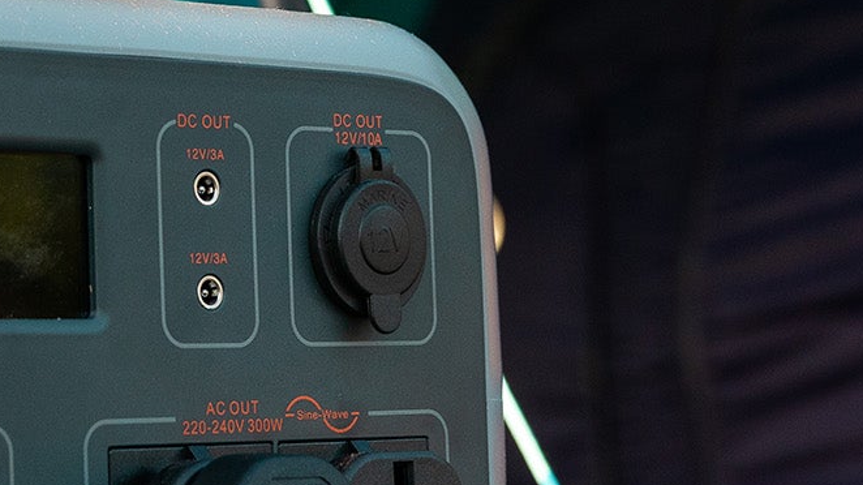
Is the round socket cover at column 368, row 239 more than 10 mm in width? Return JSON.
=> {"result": true}
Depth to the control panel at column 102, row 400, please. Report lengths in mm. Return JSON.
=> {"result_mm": 853}
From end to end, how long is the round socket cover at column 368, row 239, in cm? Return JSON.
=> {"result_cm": 4.7}
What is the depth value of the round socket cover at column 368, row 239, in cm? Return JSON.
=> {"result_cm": 90.0}
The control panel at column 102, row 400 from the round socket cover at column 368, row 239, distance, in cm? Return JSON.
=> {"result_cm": 9.3}
